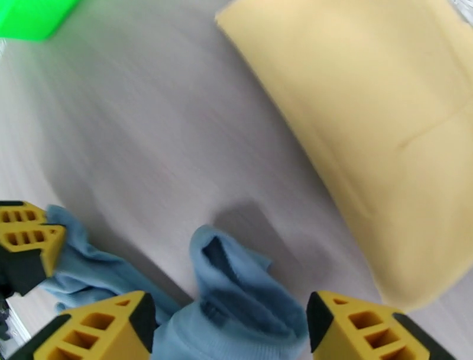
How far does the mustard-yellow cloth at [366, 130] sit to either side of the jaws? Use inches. 2.3 inches to the right or so.
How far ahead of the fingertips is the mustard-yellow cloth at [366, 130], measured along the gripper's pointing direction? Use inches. It's 1.8 inches.
